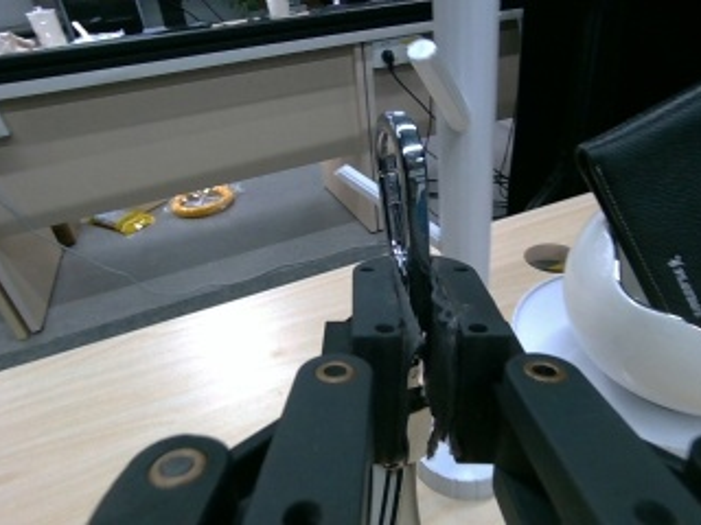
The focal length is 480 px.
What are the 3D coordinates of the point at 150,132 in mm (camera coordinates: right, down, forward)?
(-590, -385, 1428)

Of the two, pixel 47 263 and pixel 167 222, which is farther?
pixel 167 222

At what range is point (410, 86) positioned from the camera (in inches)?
65.12

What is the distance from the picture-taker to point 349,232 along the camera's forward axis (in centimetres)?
197.4

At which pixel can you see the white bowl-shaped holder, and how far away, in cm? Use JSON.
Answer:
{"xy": [675, 351], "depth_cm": 20.7}

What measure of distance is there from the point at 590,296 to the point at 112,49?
1197 millimetres

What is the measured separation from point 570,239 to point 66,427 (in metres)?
0.441

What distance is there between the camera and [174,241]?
2.046 m

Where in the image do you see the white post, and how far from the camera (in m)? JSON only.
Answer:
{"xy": [469, 132], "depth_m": 0.156}

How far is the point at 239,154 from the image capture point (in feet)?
5.156

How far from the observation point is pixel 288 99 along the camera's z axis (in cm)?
154.6

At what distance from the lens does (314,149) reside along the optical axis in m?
1.673

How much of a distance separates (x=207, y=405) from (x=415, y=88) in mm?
1559

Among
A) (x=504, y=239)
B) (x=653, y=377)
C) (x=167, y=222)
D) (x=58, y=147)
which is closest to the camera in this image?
(x=653, y=377)

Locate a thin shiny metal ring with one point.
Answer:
[401, 187]

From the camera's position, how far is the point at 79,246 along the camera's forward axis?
6.882 ft

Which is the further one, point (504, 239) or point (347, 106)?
point (347, 106)

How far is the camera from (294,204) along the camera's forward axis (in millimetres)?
2265

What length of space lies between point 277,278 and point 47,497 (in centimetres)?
146.6

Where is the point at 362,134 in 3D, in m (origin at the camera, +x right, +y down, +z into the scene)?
(0.045, -0.461, 1.710)
